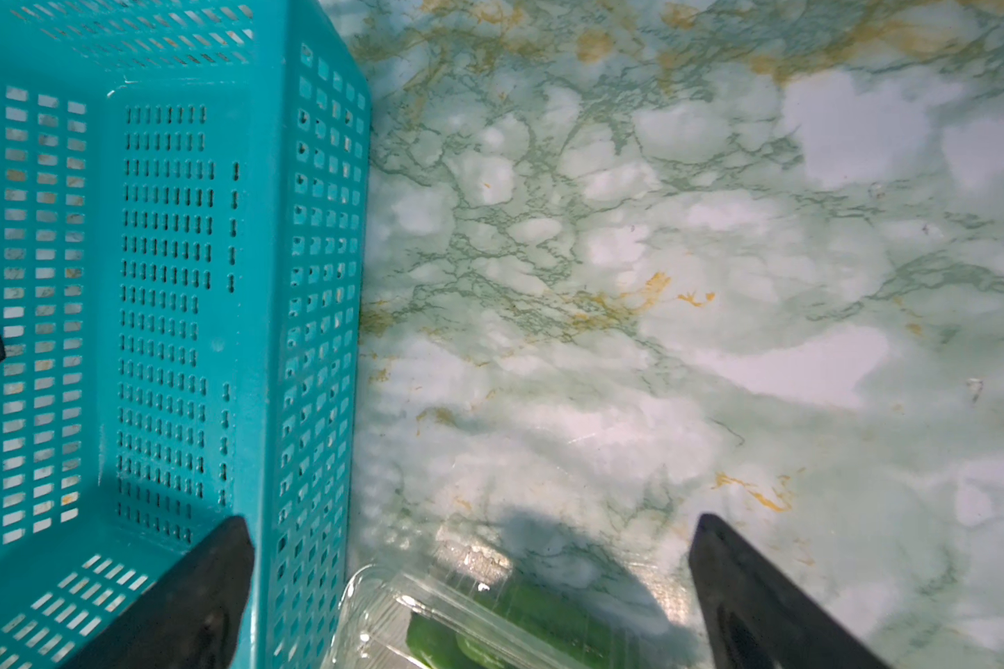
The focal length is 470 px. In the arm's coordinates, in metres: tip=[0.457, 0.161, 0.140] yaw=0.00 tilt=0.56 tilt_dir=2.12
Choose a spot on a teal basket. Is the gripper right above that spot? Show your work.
Teal basket: at (313, 230)
Going straight down, the gripper lands at: (542, 399)
Offset right in the picture: about -0.076 m
Offset up in the picture: about 0.067 m
Picture right, in the arm's axes = (cos(yaw), sin(yaw)) = (cos(0.00), sin(0.00)) = (1.000, 0.000)
Picture up, in the arm's axes = (-sin(yaw), cos(yaw)) = (0.000, 1.000)
Move = offset right * picture right + offset up * picture up = -0.076 * (1.000, 0.000) + 0.067 * (0.000, 1.000) = (-0.076, 0.067) m
New position = tip + move = (0.457, 0.161) + (-0.076, 0.067) = (0.381, 0.228) m
Distance to move = sqrt((-0.076)^2 + 0.067^2) = 0.101 m
Lined up (within 0.02 m)? 0.101 >= 0.02, so no
